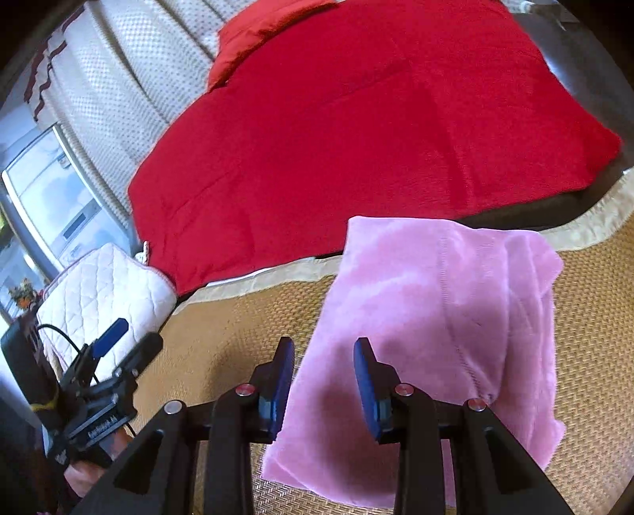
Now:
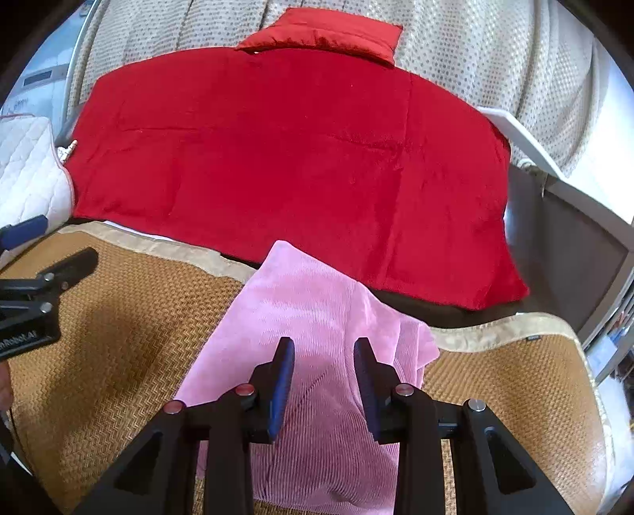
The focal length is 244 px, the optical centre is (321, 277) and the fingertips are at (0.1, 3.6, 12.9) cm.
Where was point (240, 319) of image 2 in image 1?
[330, 318]
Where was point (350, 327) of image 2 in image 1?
[445, 277]
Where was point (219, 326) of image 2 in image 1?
[314, 334]
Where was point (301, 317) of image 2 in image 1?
[388, 289]
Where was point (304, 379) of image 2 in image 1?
[406, 354]
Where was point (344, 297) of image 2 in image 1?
[429, 245]
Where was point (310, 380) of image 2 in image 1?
[413, 354]
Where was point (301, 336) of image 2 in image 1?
[392, 311]
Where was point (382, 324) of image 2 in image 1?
[483, 256]
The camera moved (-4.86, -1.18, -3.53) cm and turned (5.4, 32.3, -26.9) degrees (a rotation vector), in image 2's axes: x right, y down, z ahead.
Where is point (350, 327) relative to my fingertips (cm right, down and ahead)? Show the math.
Match in image 1: (445, 277)
Lens distortion: too large to triangulate
Depth ≈ 22.9 cm
Right of the camera = (x - centre x) × depth / focal length = (350 - 321) × 22.9 / 244 = 2.7 cm
Down from the camera = (y - centre y) × depth / focal length = (327 - 277) × 22.9 / 244 = 4.7 cm
Offset = (right, down, depth) - fingertips = (2.7, 4.7, 22.9) - (0.1, 3.6, 12.9) = (2.6, 1.1, 10.0) cm
Would the fingertips close on that exact spot? no
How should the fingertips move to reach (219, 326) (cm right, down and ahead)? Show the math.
Match in image 1: (314, 334)
Lens distortion: small
With the camera's turn undone = (314, 334) rotated by (-5.4, -32.3, 26.9) degrees = (118, 325)
Shift in x = 118 - 219 = -101 px
Pixels from centre = 118 - 321 = -203 px
Depth = (focal length × move right - pixels from centre × move ahead) / shift = (244 × (-4.86) - (-203) × (-3.53)) / (-101) = (-1185.84 - 716.59) / (-101) = -1902.43 / (-101) = 18.8 cm
Right of the camera ≈ -8.5 cm
Down from the camera ≈ 4.1 cm
Offset = (right, down, depth) - fingertips = (-8.5, 4.1, 18.8) - (0.1, 3.6, 12.9) = (-8.6, 0.5, 5.9) cm
Would the fingertips close on that exact spot? no
